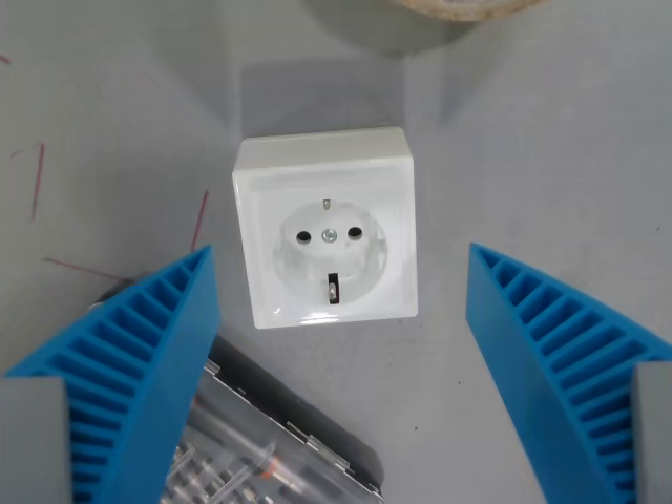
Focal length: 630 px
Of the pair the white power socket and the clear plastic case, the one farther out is the clear plastic case.
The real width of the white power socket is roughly 6.0 cm.
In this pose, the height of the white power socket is 5.1 cm.
